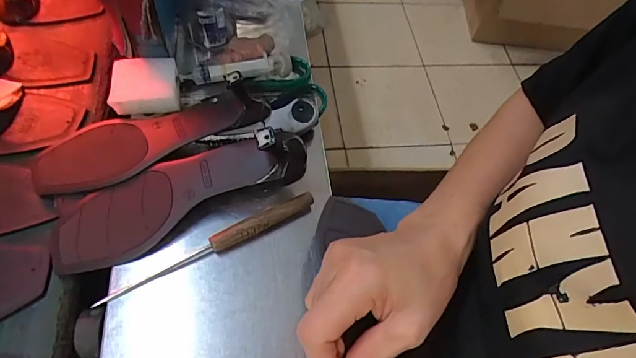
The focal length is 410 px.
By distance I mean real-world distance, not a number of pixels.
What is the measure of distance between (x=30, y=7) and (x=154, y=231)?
0.361 m

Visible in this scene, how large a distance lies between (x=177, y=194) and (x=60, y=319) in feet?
0.443

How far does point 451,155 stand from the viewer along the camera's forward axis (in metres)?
1.482

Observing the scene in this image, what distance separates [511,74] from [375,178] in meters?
1.033

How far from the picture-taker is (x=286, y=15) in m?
0.536

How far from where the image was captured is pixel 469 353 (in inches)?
11.55

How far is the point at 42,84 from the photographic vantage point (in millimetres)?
456

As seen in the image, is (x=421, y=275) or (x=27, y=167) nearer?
(x=421, y=275)

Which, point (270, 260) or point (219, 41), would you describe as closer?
point (270, 260)

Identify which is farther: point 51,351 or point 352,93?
point 352,93

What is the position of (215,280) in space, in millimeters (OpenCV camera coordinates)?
(-87, 86, 347)

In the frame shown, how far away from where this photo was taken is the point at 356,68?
168.8cm

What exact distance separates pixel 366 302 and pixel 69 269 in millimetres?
265

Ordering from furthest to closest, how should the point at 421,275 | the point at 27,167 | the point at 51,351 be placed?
the point at 27,167
the point at 51,351
the point at 421,275

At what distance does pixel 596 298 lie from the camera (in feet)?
0.599

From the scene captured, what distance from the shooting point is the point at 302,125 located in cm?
42.2

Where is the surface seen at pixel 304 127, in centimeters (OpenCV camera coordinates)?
(-1.4, -5.3, 42.4)

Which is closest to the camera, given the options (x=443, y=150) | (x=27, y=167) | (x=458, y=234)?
(x=458, y=234)

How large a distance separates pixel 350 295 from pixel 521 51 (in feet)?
6.202

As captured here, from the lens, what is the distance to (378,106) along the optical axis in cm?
174.3

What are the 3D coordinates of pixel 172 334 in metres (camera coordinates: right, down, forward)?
(-0.114, 0.122, 0.322)

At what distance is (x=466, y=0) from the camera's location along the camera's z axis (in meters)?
1.712

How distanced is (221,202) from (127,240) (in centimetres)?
8.6
